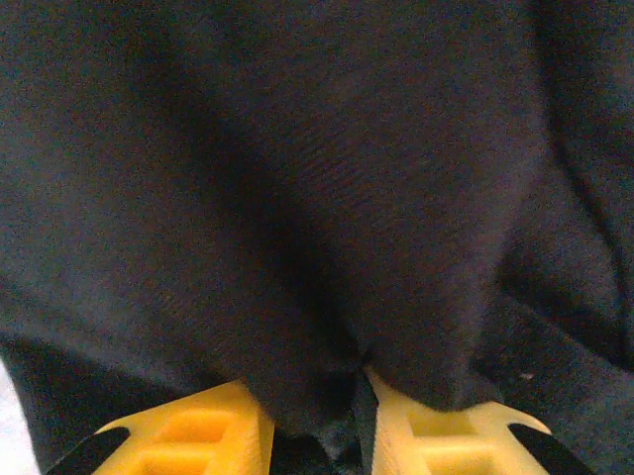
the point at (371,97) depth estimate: 7.1 cm
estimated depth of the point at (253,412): 7.1 cm
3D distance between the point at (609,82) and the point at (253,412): 9.2 cm
